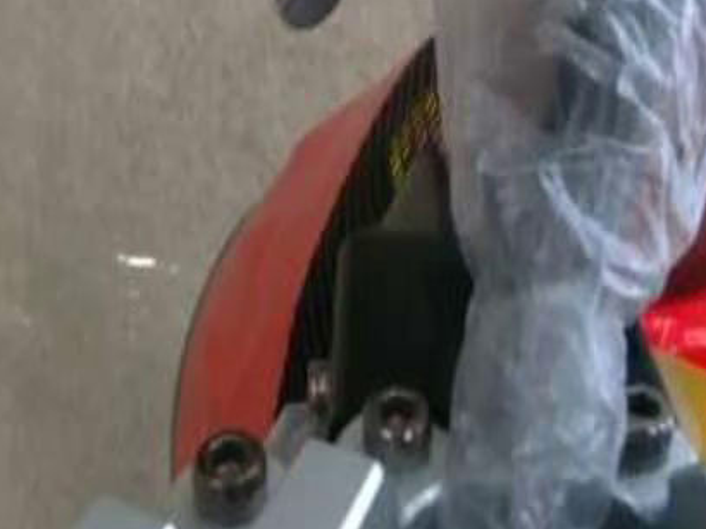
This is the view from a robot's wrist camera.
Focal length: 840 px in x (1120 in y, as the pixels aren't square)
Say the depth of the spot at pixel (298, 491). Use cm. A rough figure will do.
8 centimetres

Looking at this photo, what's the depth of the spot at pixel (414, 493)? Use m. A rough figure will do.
0.09 metres

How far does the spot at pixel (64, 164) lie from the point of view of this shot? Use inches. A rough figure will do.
19 inches

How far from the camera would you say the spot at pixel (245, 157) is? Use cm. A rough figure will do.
55 centimetres

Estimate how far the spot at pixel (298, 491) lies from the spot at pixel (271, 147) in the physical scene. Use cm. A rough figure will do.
49 centimetres

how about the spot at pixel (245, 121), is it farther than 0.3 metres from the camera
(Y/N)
Y

